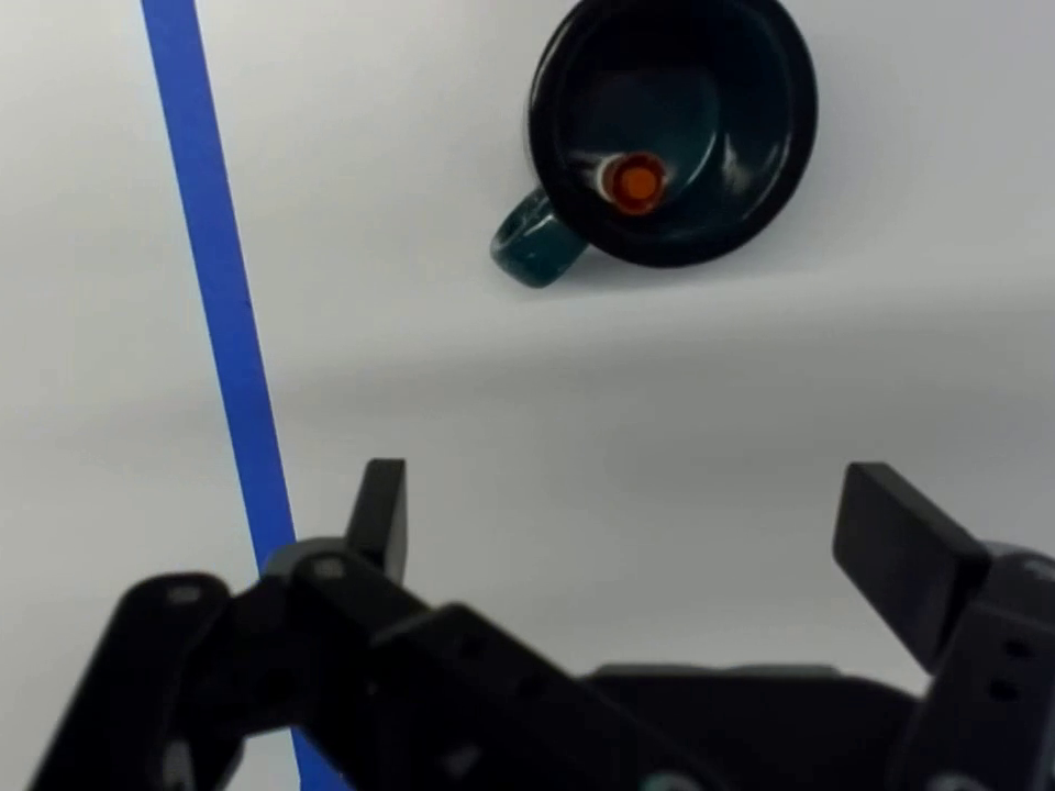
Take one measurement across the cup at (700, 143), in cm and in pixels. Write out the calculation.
Actual size ≈ 10.3 cm
Edges: (528, 143), (812, 143)
Apparent size = 812 − 528 = 284 px
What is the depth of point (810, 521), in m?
0.435
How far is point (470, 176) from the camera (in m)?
0.381
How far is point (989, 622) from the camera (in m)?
0.096
